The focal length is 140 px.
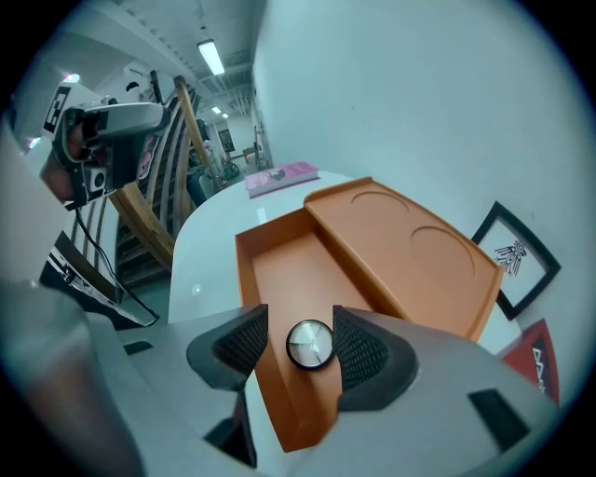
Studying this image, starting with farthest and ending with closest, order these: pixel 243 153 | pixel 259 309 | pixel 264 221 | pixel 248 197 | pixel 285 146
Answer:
1. pixel 243 153
2. pixel 285 146
3. pixel 248 197
4. pixel 264 221
5. pixel 259 309

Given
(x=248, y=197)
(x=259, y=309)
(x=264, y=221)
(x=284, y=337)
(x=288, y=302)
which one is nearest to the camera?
(x=259, y=309)

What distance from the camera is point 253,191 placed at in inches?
16.34

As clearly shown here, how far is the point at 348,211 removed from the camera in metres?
0.18

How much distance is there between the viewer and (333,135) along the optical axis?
494mm

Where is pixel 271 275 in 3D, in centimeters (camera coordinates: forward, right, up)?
(20.2, -4.1, -5.4)

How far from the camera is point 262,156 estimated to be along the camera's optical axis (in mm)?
3442

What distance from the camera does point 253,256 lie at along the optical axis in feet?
0.75

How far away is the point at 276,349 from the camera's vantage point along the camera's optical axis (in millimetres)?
131

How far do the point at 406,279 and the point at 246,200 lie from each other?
42.8 cm

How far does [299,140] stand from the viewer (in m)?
0.88

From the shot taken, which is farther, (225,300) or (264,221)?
(264,221)

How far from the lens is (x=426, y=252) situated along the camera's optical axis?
116mm

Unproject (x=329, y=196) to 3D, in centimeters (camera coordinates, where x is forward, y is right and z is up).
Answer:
(21.1, 4.7, 6.6)

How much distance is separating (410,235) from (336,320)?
0.12 metres

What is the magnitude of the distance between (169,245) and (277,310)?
1.19m

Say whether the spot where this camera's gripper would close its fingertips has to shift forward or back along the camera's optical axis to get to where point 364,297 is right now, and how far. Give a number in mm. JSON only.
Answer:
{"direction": "forward", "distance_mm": 49}

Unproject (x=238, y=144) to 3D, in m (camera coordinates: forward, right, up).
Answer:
(3.927, -1.988, 3.091)

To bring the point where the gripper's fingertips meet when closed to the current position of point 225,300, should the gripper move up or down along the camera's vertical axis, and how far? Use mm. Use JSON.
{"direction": "down", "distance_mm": 39}

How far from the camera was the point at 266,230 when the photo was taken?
0.21 metres

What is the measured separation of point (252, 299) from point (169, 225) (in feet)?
4.49

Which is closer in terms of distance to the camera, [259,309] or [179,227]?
[259,309]

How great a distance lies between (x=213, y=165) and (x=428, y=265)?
3420 mm

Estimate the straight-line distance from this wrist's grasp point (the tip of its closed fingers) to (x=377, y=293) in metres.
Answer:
0.08

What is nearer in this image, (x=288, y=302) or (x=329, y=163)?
(x=288, y=302)

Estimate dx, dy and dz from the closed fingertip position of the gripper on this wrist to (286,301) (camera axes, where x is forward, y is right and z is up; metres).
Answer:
(0.064, -0.009, -0.027)

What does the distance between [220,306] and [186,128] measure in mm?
2928
